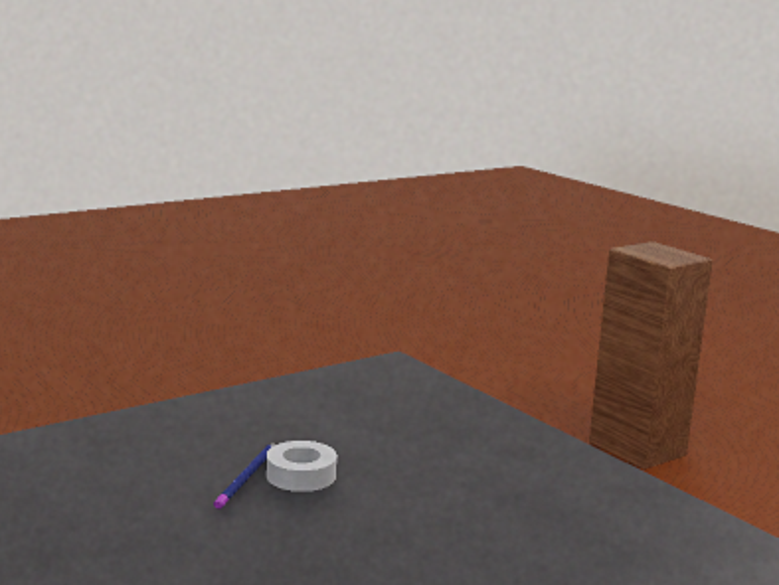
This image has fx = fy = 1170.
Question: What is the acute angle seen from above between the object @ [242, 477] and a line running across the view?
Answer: Around 74°.

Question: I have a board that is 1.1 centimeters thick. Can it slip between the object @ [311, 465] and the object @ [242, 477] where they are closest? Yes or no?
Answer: No.

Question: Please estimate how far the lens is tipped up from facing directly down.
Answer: Around 73°.

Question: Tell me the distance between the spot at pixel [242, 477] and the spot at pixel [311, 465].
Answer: Around 5.8 centimeters.

